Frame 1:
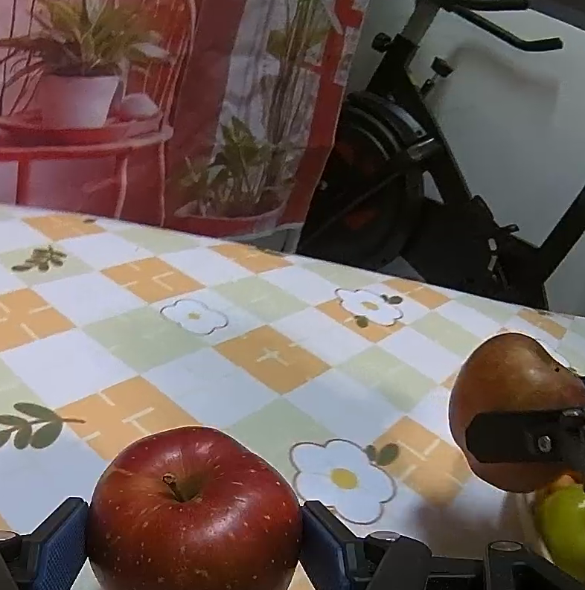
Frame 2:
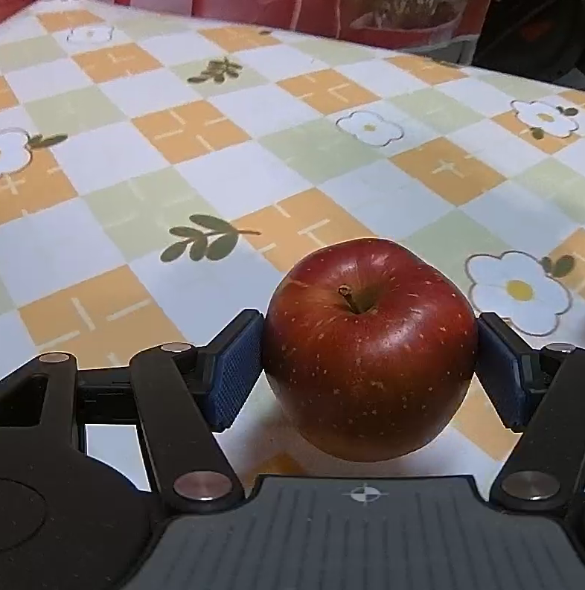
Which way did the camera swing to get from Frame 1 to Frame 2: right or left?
Left.
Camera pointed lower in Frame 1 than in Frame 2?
No.
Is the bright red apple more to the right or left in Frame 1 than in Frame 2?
Left.
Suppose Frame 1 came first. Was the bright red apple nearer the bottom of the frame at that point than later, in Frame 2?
Yes.
